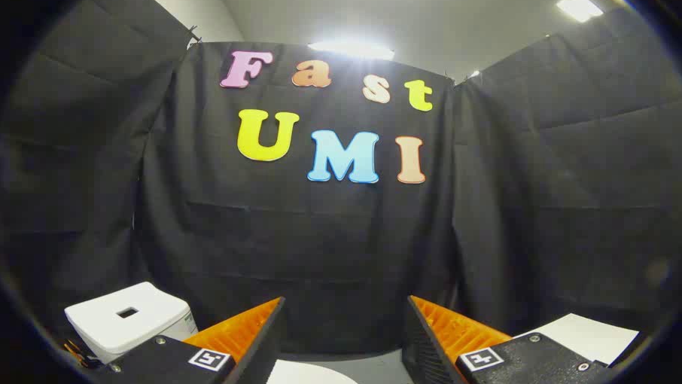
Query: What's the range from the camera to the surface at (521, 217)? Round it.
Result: 81 cm.
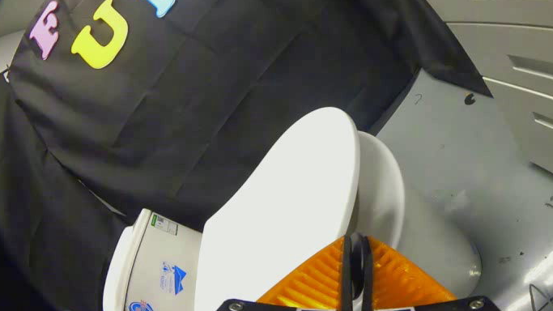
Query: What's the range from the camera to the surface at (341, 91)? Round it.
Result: 108 cm.
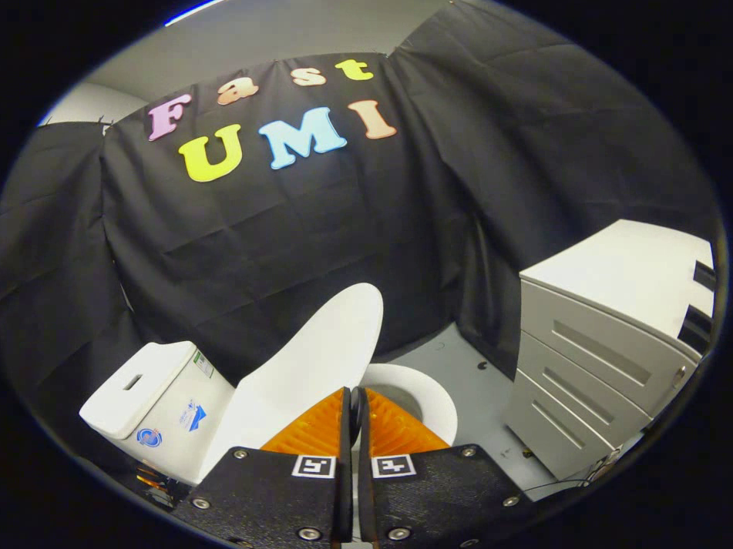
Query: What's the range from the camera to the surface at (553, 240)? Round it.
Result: 71 cm.
